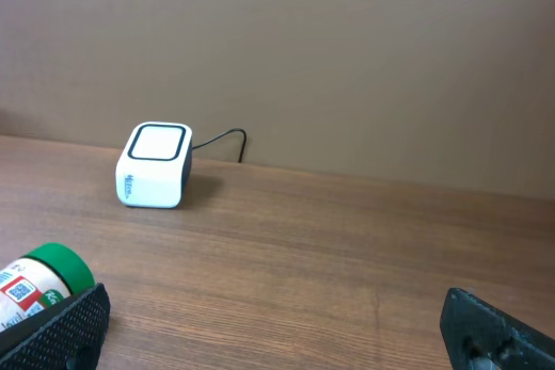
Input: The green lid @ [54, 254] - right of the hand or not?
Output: nope
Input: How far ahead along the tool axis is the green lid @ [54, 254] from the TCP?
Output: 16.0 centimetres
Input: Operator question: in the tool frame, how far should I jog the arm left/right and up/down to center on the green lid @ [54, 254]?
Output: 18.4 centimetres left and 10.6 centimetres down
